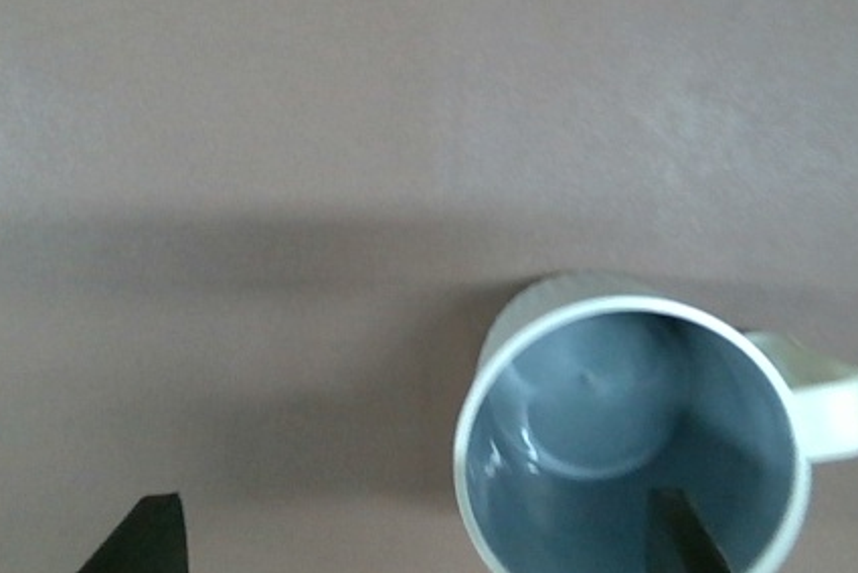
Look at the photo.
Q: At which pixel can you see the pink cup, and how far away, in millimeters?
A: I don't see the pink cup anywhere in the frame.
